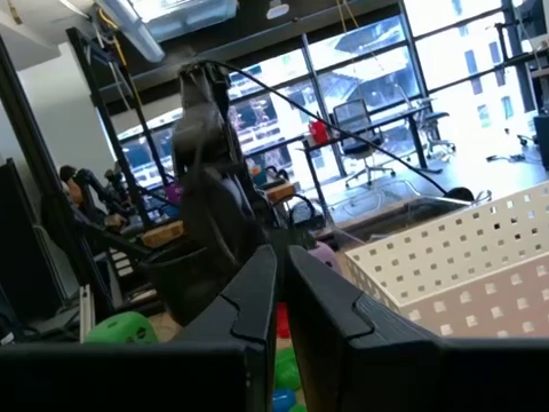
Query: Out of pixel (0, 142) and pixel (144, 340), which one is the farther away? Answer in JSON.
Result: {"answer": "pixel (0, 142)"}
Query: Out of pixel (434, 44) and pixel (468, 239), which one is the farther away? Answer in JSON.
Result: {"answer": "pixel (434, 44)"}
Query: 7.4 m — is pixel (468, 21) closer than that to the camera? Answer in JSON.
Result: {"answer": true}
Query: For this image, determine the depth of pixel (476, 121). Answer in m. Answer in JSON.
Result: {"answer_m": 4.27}
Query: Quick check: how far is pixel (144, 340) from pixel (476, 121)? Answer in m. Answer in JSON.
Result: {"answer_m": 4.59}
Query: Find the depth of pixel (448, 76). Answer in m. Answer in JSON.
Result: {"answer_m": 4.23}
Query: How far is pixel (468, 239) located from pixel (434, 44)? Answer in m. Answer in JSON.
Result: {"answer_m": 4.44}
